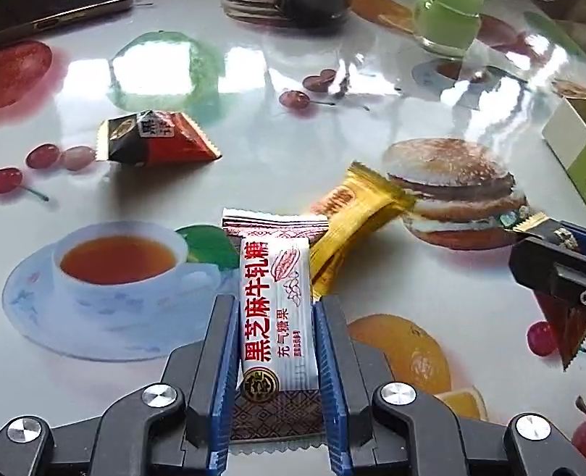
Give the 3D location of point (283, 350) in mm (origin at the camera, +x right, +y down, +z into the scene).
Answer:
(-2, 28, 109)

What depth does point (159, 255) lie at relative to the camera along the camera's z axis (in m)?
0.190

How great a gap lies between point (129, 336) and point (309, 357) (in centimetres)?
9.2

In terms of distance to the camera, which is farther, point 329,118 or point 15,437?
point 329,118

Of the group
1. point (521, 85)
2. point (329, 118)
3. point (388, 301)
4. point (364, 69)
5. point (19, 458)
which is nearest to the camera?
point (19, 458)

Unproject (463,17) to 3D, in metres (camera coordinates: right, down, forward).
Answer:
(0.137, -0.169, 0.301)

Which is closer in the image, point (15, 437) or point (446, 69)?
point (15, 437)

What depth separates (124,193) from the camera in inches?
8.08

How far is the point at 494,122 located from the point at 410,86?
6.7 cm

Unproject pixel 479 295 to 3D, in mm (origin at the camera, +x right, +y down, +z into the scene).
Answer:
(92, 29, 205)

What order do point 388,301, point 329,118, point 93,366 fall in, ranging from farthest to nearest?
point 329,118 > point 388,301 > point 93,366

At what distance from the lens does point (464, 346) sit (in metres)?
0.189

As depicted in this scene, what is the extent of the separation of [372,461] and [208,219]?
0.503ft

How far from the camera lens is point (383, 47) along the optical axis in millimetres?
319

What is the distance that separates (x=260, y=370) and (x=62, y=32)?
29.4cm

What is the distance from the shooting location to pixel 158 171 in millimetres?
215

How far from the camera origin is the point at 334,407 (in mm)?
82

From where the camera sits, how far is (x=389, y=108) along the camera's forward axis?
275 millimetres

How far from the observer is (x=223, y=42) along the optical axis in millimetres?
289

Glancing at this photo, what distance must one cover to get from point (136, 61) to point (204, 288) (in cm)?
16.9

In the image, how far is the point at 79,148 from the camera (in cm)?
21.6

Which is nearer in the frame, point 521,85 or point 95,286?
point 95,286

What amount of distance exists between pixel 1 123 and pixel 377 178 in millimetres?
215
